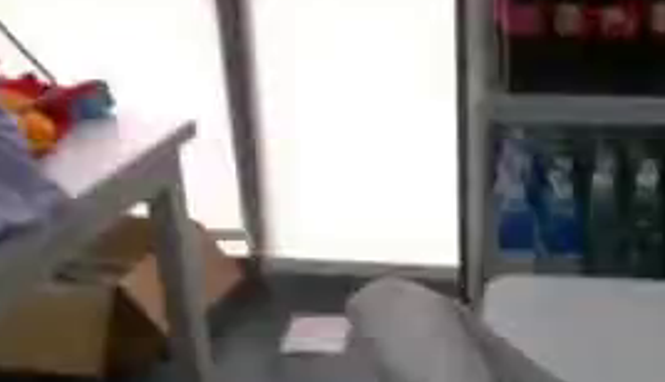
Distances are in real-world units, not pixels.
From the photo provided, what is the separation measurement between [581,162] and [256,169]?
99.5cm

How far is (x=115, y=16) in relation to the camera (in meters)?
2.175

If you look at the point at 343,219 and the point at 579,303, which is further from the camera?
the point at 343,219

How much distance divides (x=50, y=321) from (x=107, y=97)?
3.140ft

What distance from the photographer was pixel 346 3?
1984 mm

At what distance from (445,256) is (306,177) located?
42.1 centimetres

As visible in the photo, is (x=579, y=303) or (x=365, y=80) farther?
(x=365, y=80)

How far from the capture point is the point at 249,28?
81.52 inches

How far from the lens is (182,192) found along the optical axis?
1.072 m

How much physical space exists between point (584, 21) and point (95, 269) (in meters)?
1.513

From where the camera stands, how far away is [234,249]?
7.568 ft

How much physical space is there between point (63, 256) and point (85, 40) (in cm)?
152.1

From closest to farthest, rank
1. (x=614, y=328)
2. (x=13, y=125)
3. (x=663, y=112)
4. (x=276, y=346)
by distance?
(x=614, y=328)
(x=13, y=125)
(x=663, y=112)
(x=276, y=346)

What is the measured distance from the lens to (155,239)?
1080 millimetres

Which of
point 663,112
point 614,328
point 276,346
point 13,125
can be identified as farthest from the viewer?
point 276,346

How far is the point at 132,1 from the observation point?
84.52 inches

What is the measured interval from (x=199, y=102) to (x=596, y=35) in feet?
3.991

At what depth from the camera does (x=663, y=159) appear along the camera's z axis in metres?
1.398

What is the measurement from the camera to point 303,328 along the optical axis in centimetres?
207.1

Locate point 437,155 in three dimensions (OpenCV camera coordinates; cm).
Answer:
(26.9, -8.8, 204.7)

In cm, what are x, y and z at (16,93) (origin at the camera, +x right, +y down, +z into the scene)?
(-38.2, -11.7, 105.3)

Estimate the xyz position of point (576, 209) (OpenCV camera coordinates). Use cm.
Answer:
(40.3, 3.1, 131.3)
